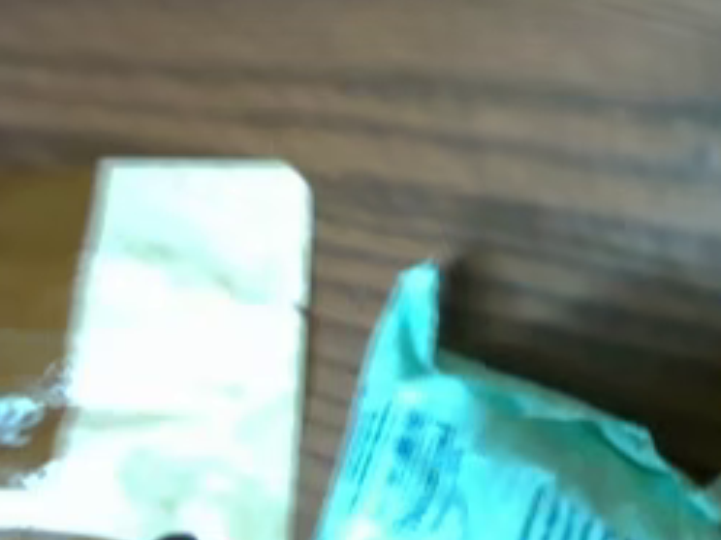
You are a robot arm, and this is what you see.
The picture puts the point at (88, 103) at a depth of two hundred twenty millimetres.
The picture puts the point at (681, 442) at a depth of one hundred fifty-six millimetres.
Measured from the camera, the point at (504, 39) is one hundred sixty-five millimetres away.
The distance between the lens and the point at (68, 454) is one hundred eighty-nine millimetres.
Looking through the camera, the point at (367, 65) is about one hundred eighty-one millimetres away.
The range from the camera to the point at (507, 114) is one hundred sixty-seven millimetres.
